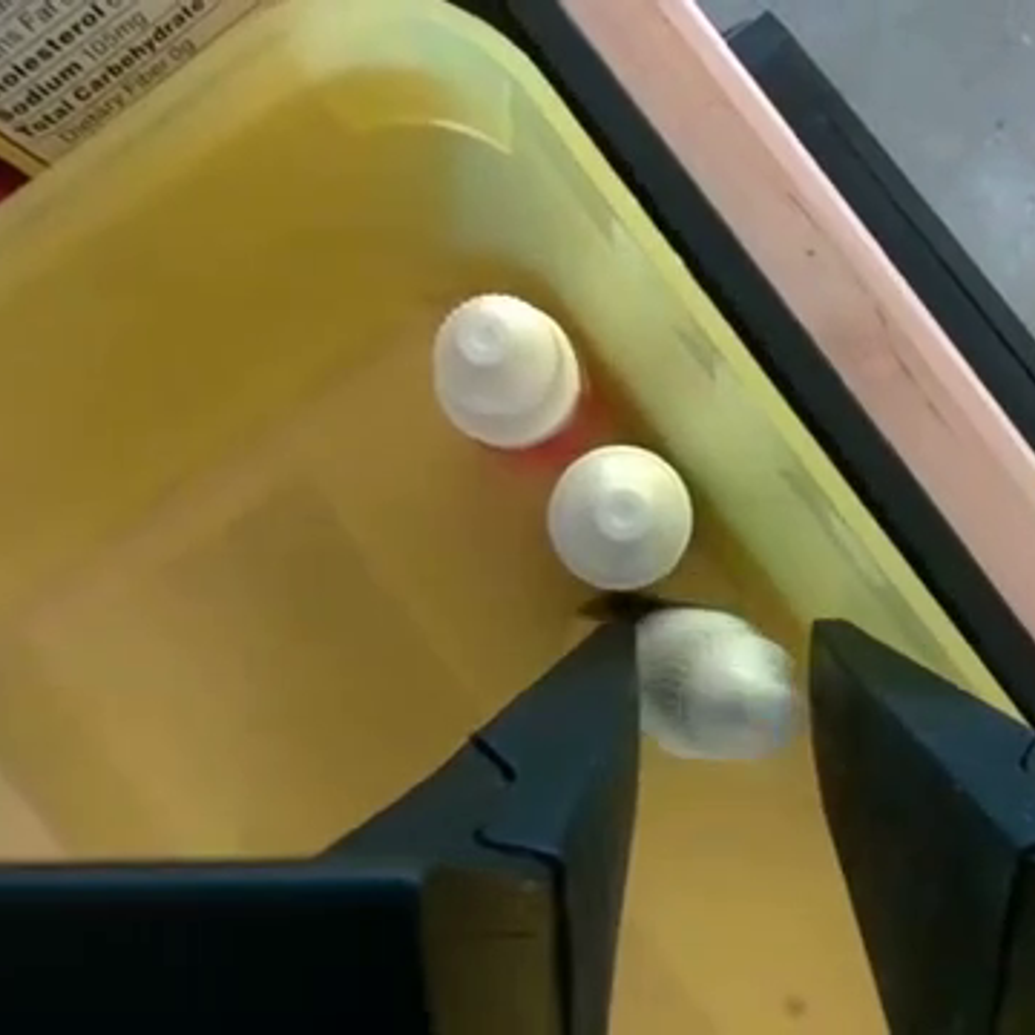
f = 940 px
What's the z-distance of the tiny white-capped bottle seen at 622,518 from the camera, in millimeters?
103 millimeters
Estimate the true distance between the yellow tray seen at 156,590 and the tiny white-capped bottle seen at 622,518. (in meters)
0.084 meters
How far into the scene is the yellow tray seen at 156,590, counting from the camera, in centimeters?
14.3 centimeters
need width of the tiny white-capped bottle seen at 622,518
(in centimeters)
1.7 centimeters
